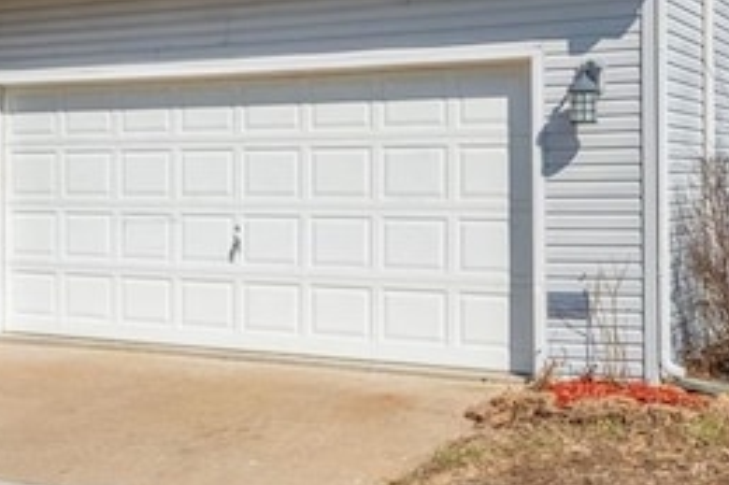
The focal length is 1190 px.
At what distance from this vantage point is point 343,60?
27.0 ft

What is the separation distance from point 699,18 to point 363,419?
12.0 ft

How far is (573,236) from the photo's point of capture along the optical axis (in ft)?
24.9

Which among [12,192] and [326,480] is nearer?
[326,480]

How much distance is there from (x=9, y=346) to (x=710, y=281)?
5438mm

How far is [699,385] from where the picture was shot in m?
7.36

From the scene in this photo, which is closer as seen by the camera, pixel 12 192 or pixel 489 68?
pixel 489 68

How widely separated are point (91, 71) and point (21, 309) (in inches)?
83.7

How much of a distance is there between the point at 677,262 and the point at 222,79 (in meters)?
3.54

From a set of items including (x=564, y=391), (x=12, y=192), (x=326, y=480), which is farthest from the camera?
(x=12, y=192)

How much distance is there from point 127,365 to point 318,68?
8.40 feet

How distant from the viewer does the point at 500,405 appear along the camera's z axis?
7049mm

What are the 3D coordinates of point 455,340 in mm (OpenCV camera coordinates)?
(617, 656, 8087)

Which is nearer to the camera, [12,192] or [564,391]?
[564,391]

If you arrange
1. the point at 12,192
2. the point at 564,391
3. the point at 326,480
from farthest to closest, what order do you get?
1. the point at 12,192
2. the point at 564,391
3. the point at 326,480

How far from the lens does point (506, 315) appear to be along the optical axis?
7925 millimetres

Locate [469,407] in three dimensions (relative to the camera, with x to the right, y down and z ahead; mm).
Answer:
(631, 984, 7203)

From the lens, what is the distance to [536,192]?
7.64 m

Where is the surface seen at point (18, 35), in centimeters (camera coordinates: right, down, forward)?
(-281, -169, 966)

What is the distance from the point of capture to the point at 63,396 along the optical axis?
782cm

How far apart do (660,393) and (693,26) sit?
8.46 ft

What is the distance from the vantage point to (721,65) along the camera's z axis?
28.8 feet

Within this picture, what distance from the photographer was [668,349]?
7.44 m
